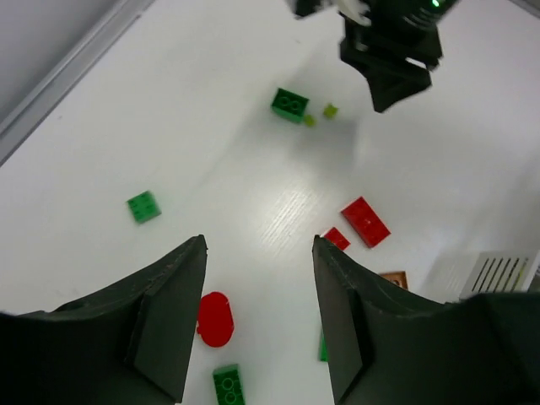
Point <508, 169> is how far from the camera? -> about 47.9cm
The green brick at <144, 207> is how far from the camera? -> about 43.0cm
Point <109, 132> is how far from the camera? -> about 46.2cm
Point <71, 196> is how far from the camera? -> about 44.5cm
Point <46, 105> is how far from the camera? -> about 46.3cm
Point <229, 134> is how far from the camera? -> about 47.0cm
